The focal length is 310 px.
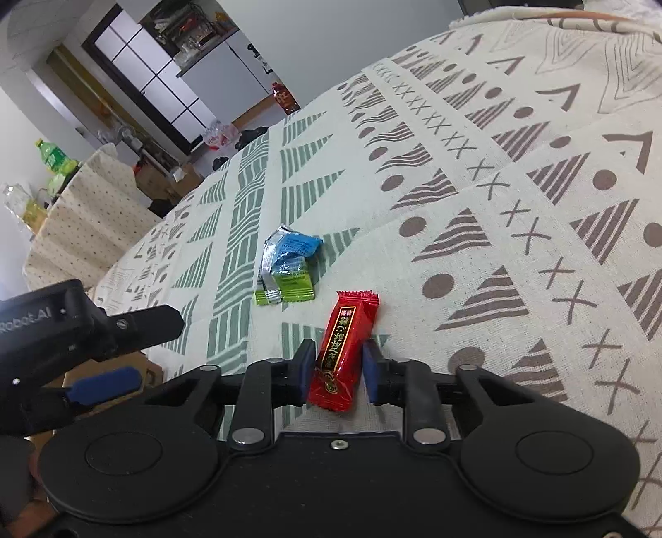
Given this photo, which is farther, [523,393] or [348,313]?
[348,313]

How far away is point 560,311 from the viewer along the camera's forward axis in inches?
4.32

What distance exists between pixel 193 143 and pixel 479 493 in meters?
3.435

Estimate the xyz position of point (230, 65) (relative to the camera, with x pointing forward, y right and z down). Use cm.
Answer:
(187.8, -84.0, -159.3)

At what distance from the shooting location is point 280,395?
0.091 meters

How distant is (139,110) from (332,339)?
336.4cm

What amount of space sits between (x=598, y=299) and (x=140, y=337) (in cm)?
19.2

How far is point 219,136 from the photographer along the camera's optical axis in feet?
6.854

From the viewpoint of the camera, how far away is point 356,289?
18.0 cm

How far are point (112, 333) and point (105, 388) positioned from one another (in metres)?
0.099

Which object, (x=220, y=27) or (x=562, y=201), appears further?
(x=220, y=27)

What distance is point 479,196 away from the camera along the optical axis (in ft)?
0.548

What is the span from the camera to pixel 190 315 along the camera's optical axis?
26.9cm

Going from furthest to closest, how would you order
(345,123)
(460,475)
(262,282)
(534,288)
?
(345,123)
(262,282)
(534,288)
(460,475)

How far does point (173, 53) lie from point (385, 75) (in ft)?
9.344

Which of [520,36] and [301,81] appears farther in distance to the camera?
[301,81]

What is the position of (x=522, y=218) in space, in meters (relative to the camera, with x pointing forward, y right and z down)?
(0.144, 0.099, -0.029)

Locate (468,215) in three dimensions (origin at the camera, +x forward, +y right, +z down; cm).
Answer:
(16.5, 7.4, -3.3)

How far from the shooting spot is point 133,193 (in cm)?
80.9

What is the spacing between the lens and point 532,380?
0.102 m

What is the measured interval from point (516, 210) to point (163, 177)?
2205mm

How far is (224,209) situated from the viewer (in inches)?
14.42

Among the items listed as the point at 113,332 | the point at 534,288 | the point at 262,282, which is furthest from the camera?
the point at 262,282
